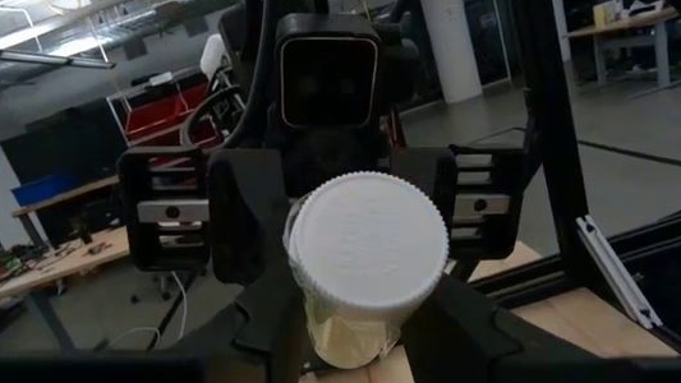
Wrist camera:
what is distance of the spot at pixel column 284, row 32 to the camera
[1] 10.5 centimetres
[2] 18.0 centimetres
[2] 18.0 centimetres
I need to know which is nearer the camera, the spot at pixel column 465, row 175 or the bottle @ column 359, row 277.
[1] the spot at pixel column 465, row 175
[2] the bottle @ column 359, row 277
[2] the bottle @ column 359, row 277
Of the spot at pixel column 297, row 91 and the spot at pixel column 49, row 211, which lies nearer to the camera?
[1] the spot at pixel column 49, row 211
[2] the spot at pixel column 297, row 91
[2] the spot at pixel column 297, row 91
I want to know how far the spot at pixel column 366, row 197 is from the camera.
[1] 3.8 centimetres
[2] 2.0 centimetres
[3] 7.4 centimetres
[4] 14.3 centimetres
[3] 7.4 centimetres
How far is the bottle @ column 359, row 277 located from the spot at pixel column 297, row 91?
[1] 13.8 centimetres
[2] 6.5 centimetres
[1] 13.8 centimetres
